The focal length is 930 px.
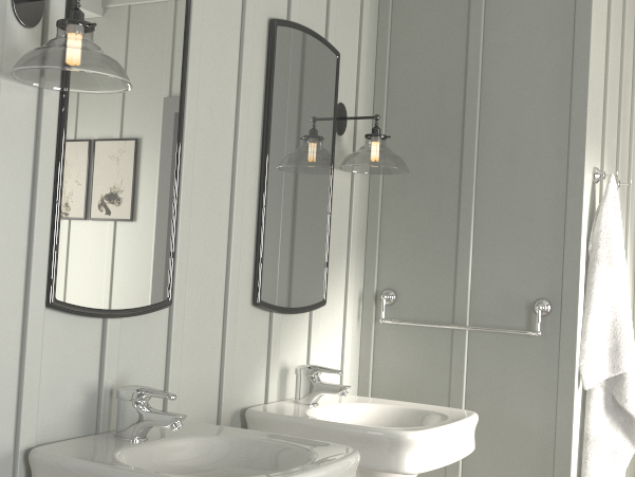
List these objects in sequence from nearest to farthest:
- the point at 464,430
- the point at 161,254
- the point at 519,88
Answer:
the point at 161,254
the point at 464,430
the point at 519,88

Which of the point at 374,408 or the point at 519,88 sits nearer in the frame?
the point at 374,408

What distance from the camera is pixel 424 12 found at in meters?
3.29

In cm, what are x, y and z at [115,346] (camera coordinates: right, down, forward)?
(-46, 25, 215)

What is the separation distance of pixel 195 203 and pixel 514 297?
1.19 meters

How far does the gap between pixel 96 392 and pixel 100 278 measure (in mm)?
261

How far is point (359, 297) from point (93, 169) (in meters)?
1.44

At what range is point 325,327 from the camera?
3.08m

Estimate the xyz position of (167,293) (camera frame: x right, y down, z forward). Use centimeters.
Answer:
(-37, 14, 231)

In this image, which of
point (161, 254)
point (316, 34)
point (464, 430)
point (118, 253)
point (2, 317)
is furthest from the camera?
point (316, 34)

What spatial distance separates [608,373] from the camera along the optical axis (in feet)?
9.89

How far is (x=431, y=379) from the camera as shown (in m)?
3.19

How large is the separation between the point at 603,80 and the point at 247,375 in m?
1.62

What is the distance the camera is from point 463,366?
313 centimetres

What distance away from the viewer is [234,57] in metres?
2.56

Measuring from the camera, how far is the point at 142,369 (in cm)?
226

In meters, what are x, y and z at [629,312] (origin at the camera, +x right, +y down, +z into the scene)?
(1.02, 0.24, 3.06)

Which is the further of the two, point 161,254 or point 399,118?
point 399,118

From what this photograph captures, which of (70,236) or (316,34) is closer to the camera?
(70,236)

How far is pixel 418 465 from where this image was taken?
241cm

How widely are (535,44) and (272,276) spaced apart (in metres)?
1.19

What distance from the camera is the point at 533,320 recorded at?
3.04 metres

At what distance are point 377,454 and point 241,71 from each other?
1093 mm
